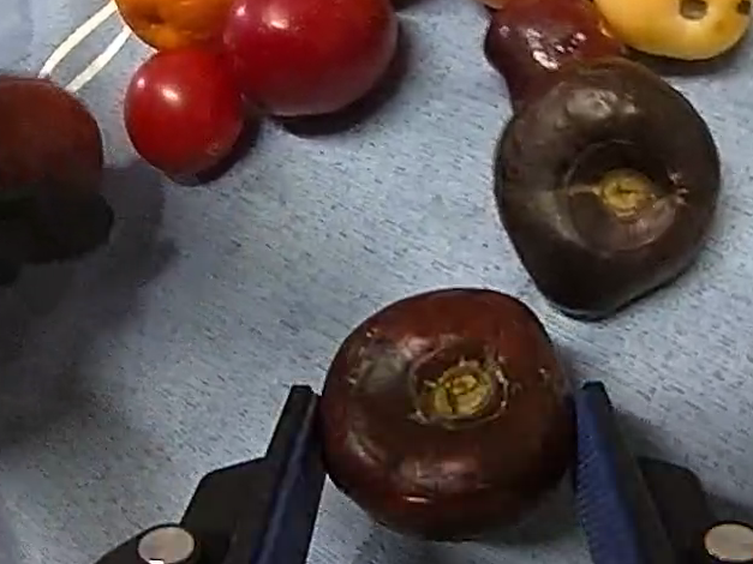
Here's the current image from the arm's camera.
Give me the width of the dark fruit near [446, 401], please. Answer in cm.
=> 3.9cm.
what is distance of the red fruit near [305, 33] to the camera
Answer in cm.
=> 15.9cm.
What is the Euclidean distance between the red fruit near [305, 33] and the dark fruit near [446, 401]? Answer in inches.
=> 3.6in.
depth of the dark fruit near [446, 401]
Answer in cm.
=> 11.1cm.
